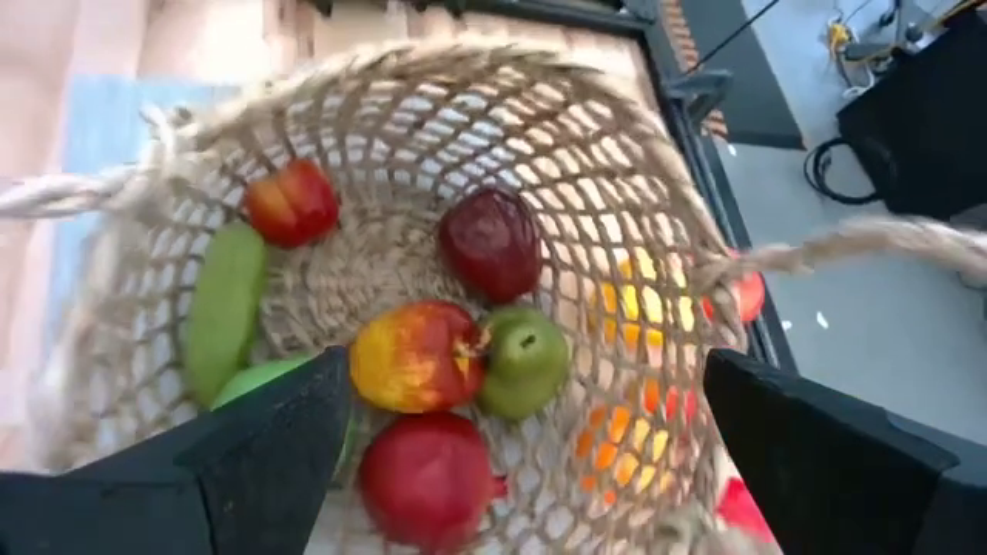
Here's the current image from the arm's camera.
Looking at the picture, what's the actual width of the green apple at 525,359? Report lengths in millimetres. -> 54 millimetres
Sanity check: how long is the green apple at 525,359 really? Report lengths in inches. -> 3.0 inches
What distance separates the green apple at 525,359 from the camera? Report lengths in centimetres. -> 31.1 centimetres
